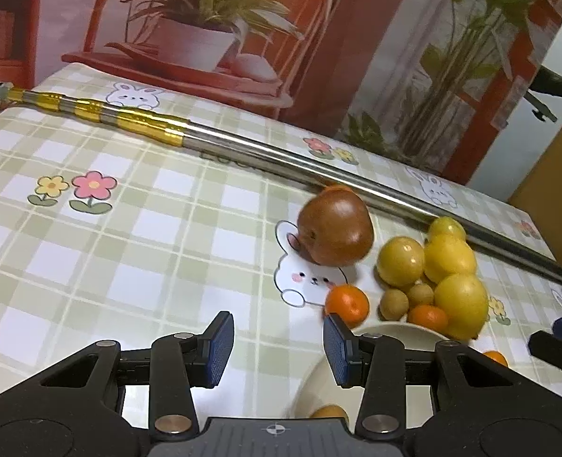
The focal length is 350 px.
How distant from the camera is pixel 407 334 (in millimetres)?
254

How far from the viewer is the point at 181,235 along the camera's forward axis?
11.06 inches

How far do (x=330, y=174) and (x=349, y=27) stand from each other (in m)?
0.367

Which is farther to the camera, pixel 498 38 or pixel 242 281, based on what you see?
pixel 498 38

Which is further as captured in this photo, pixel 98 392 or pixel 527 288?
pixel 527 288

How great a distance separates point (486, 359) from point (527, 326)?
0.388m

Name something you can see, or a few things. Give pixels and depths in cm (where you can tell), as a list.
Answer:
- long metal pole (236,144): 36.5 cm
- plate (397,329)
- dark reddish-brown fruit (336,227): 28.0 cm
- checked tablecloth (95,257): 23.5 cm

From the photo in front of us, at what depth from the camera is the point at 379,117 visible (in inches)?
27.79

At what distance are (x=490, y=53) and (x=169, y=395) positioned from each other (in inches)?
32.00

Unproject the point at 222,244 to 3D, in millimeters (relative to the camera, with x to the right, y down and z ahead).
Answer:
(-48, 13, 289)

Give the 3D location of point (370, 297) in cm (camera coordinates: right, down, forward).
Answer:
(8.0, 6.1, 30.6)

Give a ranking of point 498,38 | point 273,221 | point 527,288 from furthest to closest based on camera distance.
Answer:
point 498,38 > point 527,288 > point 273,221

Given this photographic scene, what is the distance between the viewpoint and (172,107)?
0.426 metres

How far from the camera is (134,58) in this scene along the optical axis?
1.857ft

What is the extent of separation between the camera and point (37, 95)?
323mm

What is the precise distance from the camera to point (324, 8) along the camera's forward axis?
0.536 m

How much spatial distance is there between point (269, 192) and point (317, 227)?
9.4 cm

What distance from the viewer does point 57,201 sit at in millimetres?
255
